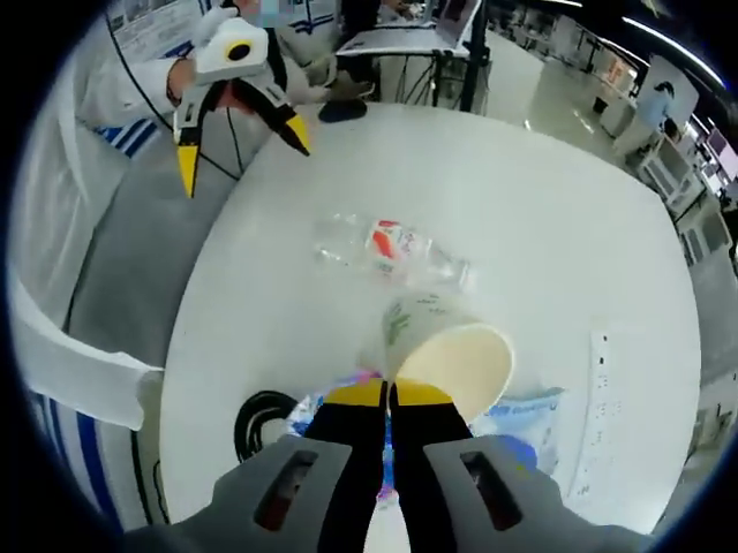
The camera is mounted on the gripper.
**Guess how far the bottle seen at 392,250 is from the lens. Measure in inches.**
9.0in.

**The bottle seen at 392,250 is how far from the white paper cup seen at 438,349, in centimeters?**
14.1cm.

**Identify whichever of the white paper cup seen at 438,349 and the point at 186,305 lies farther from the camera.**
The point at 186,305.

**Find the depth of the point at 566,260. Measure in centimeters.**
28.1cm.

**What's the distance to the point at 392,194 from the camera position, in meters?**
0.333m.

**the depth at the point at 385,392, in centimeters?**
9.6cm.

